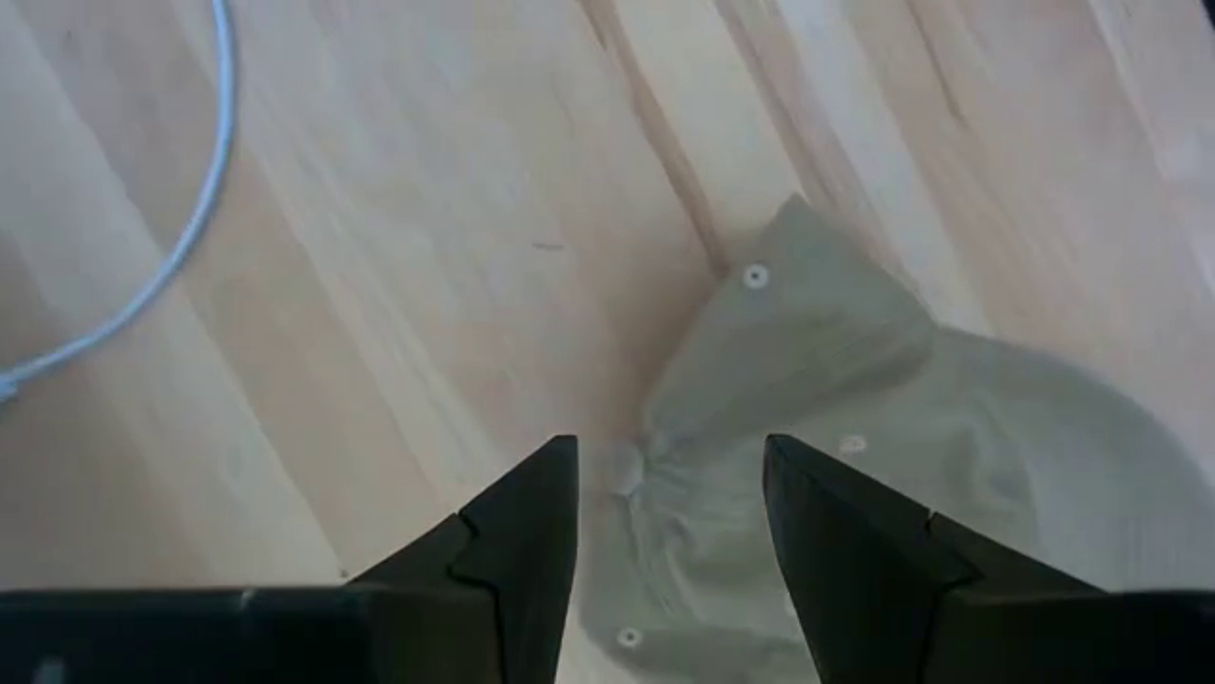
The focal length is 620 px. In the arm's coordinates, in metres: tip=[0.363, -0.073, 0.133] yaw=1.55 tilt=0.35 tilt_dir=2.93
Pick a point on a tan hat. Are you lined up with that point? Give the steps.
Tan hat: at (817, 360)
Going straight down, the gripper lands at: (615, 394)
Error right in the image ≈ 0.061 m
Error up in the image ≈ 0.015 m
Image right, in the arm's axes = (cos(yaw), sin(yaw)) = (cos(1.55), sin(1.55)) = (0.021, 1.000)
Image up, in the arm's axes = (-sin(yaw), cos(yaw)) = (-1.000, 0.021)
Move = error right · image right + error up · image up = 0.061 · (0.021, 1.000) + 0.015 · (-1.000, 0.021) = (-0.014, 0.061) m
Goal = tip + move = (0.363, -0.073) + (-0.014, 0.061) = (0.349, -0.012) m
Distance to move = √((-0.014)² + 0.061²) = 0.063 m
Lined up (within 0.02 m)? 0.063 ≥ 0.02, so no
